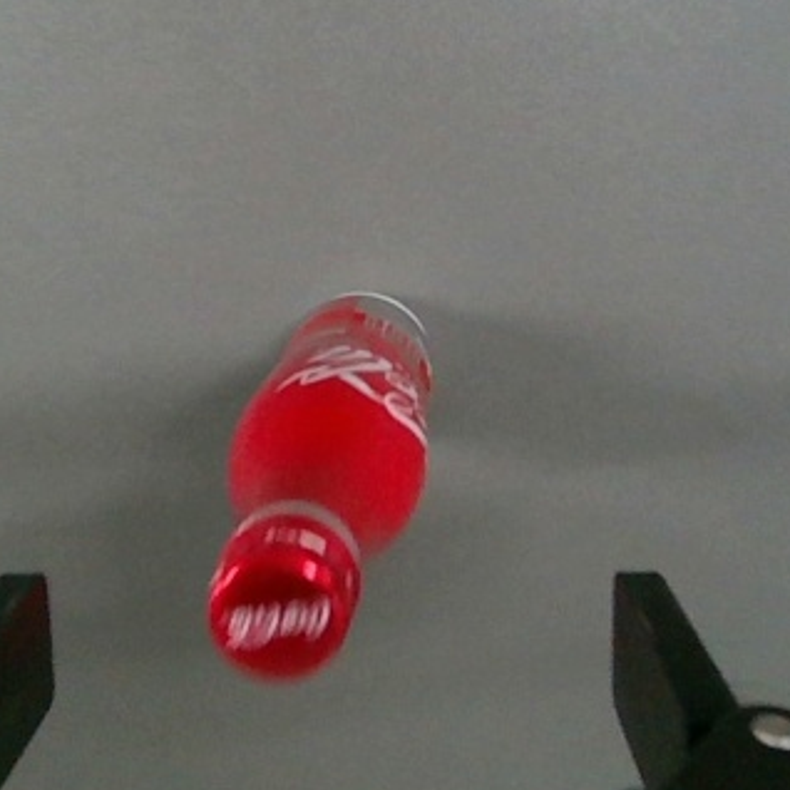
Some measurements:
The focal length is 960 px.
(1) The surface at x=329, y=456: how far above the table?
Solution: Relative to the table, the height of the surface at x=329, y=456 is 5.7 in.
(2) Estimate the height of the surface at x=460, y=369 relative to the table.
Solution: Relative to the table, the height of the surface at x=460, y=369 is 0.0 in.
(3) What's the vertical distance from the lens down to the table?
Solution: The lens's height over the table is 13.3 in.
